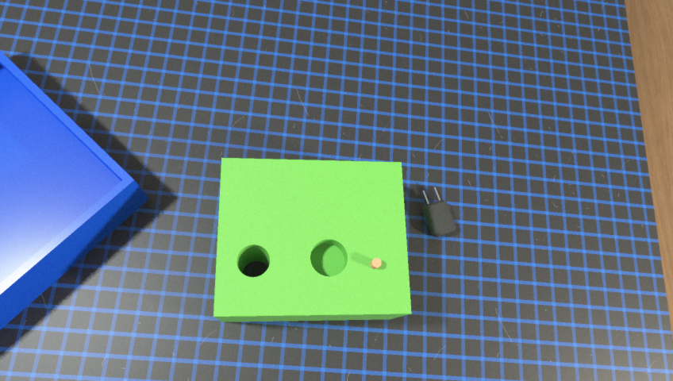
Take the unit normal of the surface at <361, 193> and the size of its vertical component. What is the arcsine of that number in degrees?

90 degrees

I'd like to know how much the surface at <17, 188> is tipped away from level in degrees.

0 degrees

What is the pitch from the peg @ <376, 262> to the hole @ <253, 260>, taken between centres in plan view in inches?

4in

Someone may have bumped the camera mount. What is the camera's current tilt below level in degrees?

71 degrees

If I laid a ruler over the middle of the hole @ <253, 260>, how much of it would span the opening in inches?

1in

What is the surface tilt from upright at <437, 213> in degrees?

88 degrees

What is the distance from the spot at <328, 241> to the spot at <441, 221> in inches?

5in

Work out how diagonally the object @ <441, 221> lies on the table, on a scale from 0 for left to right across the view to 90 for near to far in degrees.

72 degrees

